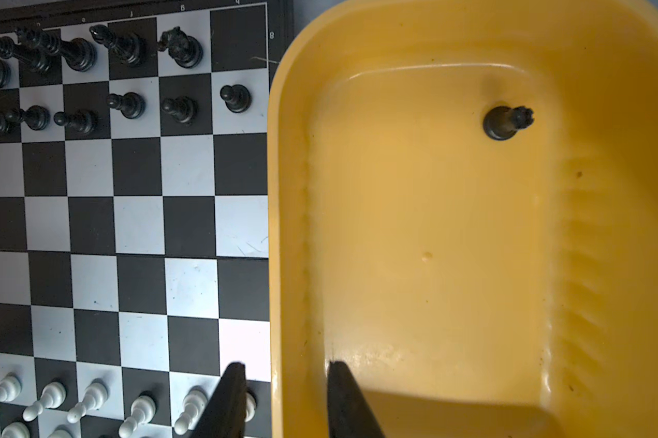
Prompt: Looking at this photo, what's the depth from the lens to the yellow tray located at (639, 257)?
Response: 14.7 cm

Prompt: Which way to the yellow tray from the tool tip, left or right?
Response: right

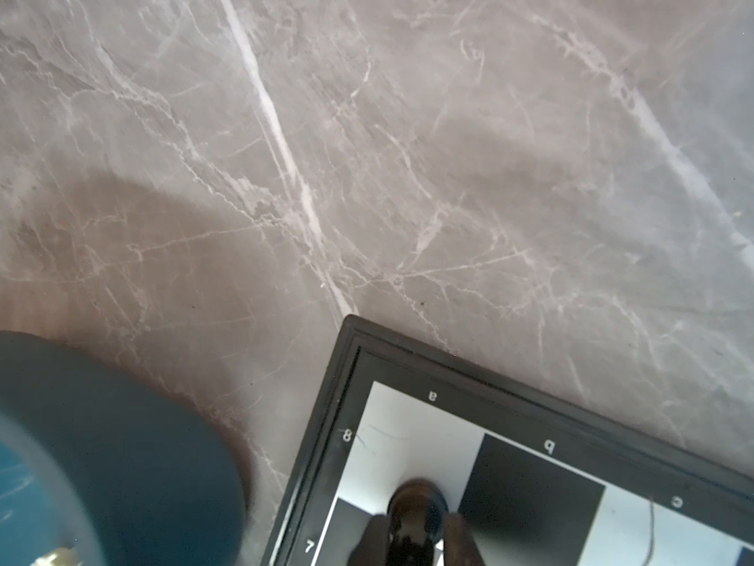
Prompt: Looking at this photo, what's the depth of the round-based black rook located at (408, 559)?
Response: 8.1 cm

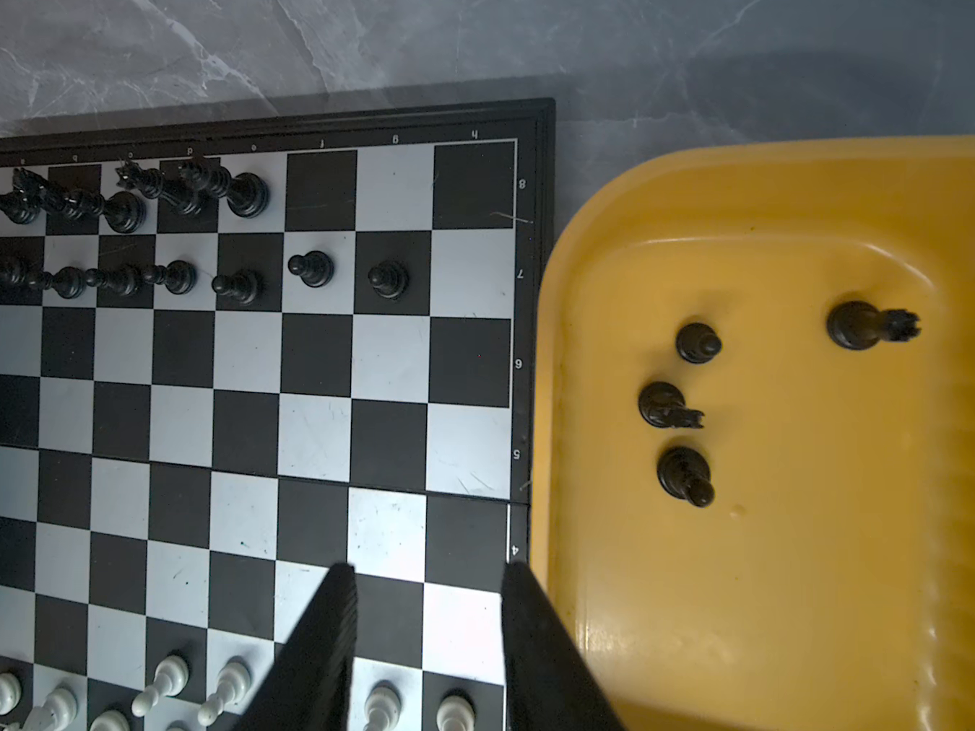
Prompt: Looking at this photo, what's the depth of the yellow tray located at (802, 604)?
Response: 19.4 cm

